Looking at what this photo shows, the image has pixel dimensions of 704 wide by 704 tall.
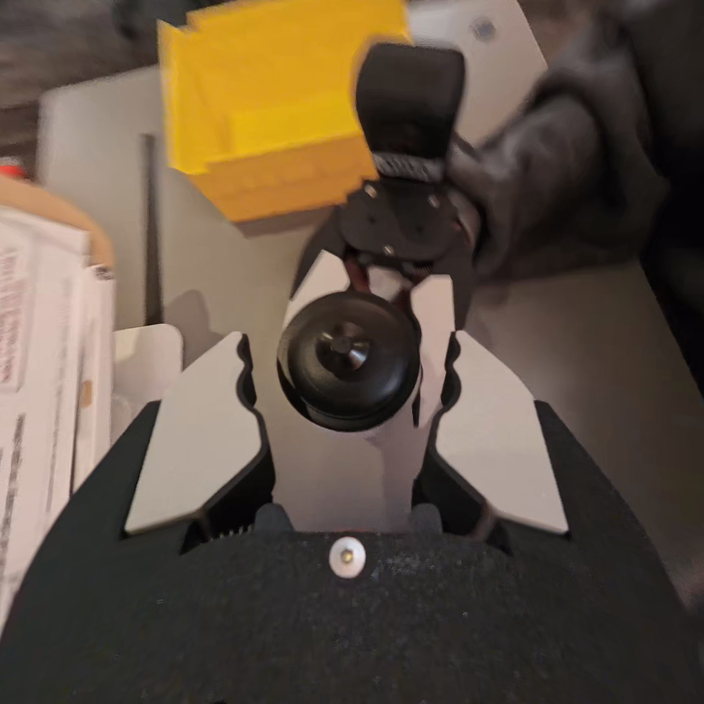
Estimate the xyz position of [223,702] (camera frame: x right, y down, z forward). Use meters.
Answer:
(-0.016, 0.043, 0.036)

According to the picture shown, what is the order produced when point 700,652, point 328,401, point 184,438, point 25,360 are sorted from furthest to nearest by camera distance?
point 700,652, point 25,360, point 328,401, point 184,438

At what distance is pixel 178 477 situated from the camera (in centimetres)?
6.5

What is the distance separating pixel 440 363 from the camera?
0.573ft

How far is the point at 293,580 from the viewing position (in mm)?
46

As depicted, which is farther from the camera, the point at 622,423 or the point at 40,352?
the point at 622,423

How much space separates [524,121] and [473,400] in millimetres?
356

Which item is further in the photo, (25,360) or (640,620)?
(25,360)

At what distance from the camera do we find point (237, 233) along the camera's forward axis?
39.4cm

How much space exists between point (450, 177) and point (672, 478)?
1.170 feet

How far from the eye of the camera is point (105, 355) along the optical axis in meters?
0.220

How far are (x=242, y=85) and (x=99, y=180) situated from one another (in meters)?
0.248

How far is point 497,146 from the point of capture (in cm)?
29.2

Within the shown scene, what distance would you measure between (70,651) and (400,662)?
0.154 ft

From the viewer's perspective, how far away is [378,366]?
124 mm

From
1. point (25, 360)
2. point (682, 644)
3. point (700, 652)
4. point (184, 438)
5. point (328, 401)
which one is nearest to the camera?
point (682, 644)

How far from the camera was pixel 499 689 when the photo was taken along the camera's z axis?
37mm

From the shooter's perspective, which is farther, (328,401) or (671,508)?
(671,508)

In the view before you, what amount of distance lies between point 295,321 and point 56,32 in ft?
8.577

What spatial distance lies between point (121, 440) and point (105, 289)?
0.224m

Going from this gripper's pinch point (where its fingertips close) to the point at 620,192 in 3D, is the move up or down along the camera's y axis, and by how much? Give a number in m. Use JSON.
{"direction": "up", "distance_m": 0.153}

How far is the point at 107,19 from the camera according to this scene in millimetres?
1513

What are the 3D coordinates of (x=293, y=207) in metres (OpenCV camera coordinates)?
(-0.076, -0.189, 0.386)

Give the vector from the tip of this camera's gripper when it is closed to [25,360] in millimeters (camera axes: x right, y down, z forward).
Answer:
(-218, 15, 55)

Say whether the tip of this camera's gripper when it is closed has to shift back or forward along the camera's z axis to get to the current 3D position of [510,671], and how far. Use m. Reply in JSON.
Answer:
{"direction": "back", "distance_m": 0.105}

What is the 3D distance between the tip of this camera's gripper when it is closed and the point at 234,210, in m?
0.320

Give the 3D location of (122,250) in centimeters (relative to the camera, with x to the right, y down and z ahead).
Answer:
(-31.1, -13.7, 40.0)
